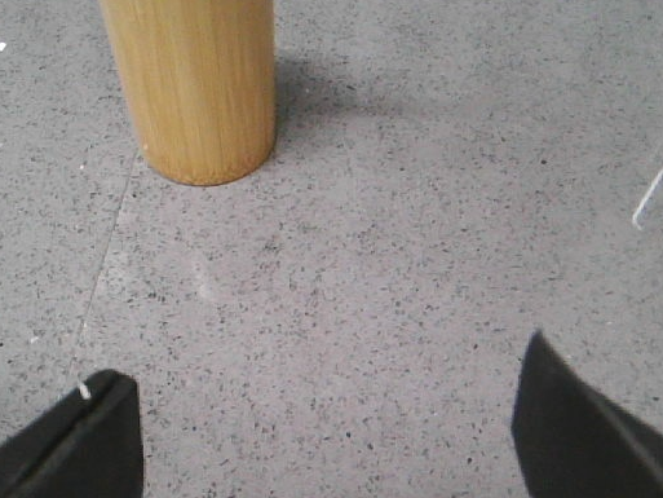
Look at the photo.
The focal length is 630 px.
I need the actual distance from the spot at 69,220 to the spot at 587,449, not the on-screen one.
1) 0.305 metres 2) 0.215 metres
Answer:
1
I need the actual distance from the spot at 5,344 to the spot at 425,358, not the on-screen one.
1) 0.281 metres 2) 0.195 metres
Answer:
2
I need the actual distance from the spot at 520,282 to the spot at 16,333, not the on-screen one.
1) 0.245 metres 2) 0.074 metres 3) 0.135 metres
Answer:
1
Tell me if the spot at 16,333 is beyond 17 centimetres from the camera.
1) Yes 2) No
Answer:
1
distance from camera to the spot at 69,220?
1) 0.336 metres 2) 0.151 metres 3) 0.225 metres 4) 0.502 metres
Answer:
1
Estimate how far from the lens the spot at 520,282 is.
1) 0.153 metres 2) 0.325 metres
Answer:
2
